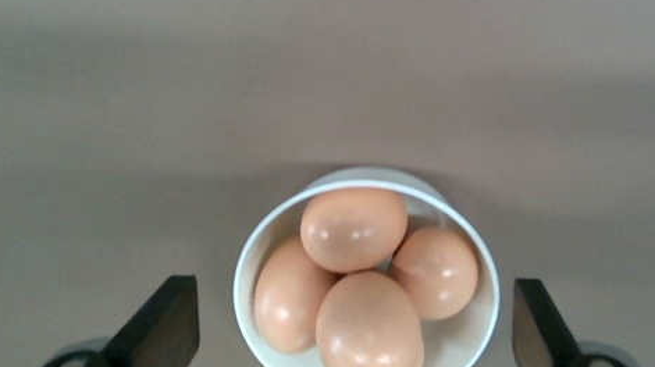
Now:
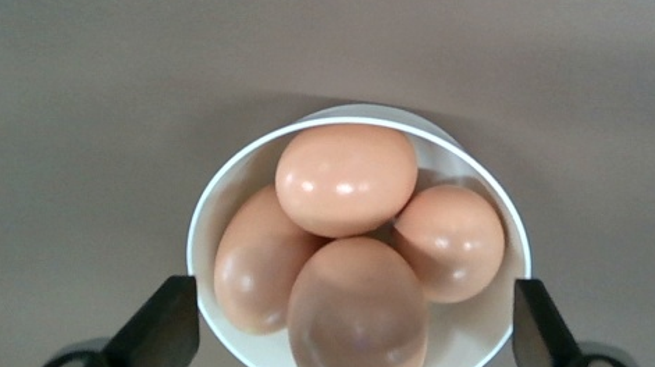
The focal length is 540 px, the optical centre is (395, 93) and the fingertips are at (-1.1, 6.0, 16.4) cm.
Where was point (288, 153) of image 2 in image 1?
[308, 212]
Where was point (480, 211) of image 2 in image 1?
[457, 247]
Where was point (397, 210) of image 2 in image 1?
[393, 249]
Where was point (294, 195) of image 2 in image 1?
[315, 242]
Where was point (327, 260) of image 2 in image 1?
[342, 292]
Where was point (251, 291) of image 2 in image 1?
[284, 320]
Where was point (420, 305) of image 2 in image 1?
[416, 322]
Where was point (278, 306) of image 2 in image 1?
[307, 330]
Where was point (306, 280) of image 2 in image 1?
[328, 307]
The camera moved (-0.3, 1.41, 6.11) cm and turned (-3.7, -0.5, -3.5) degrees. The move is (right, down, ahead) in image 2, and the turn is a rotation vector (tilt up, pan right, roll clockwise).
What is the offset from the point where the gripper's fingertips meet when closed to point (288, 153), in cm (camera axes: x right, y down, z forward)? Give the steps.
In image 1: (308, 212)
Lens distortion: small
Corrected for the turn = (308, 212) rotated by (3.7, 0.5, 3.5) degrees = (308, 170)
Parallax in x = 308 − 288 = 20 px
Pixels from centre = 308 − 395 = -87 px
Depth = (focal length × move right − pixels from centre × move ahead) / parallax = (540 × (-0.3) − (-87) × 6.11) / 20 = (-162 − (-531.57)) / 20 = 369.57 / 20 = 18.5 cm
Right of the camera = (x − centre x) × depth / focal length = (288 − 395) × 18.5 / 540 = -3.7 cm
Down from the camera = (y − centre y) × depth / focal length = (153 − 93) × 18.5 / 540 = 2.1 cm
From the fingertips = (right, down, depth) − fingertips = (-3.7, 2.1, 18.5) − (-1.1, 6.0, 16.4) = (-2.6, -3.9, 2.1) cm
Would the fingertips close on that exact spot? no
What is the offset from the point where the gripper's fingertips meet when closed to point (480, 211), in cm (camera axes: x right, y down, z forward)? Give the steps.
In image 1: (457, 247)
Lens distortion: small
Corrected for the turn = (457, 247) rotated by (3.7, 0.5, 3.5) degrees = (452, 214)
Parallax in x = 452 − 480 = -28 px
Pixels from centre = 452 − 395 = 57 px
Depth = (focal length × move right − pixels from centre × move ahead) / parallax = (540 × (-0.3) − 57 × 6.11) / (-28) = (-162 − 348.27) / (-28) = -510.27 / (-28) = 18.2 cm
Right of the camera = (x − centre x) × depth / focal length = (480 − 395) × 18.2 / 540 = 2.9 cm
Down from the camera = (y − centre y) × depth / focal length = (211 − 93) × 18.2 / 540 = 4.0 cm
From the fingertips = (right, down, depth) − fingertips = (2.9, 4.0, 18.2) − (-1.1, 6.0, 16.4) = (4.0, -2.0, 1.8) cm
Would the fingertips close on that exact spot? no
